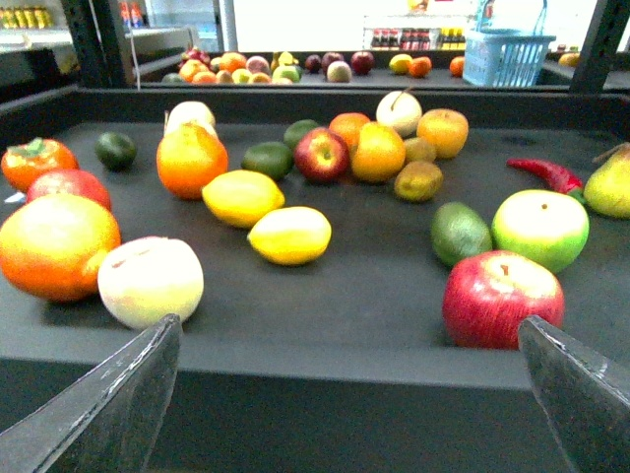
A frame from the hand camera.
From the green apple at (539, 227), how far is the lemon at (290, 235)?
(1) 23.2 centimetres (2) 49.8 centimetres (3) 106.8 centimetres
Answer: 1
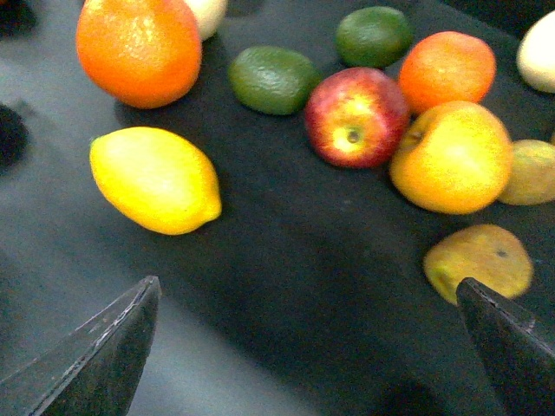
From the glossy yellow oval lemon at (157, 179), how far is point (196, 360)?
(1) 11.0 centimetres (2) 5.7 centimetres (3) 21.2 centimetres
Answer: 1
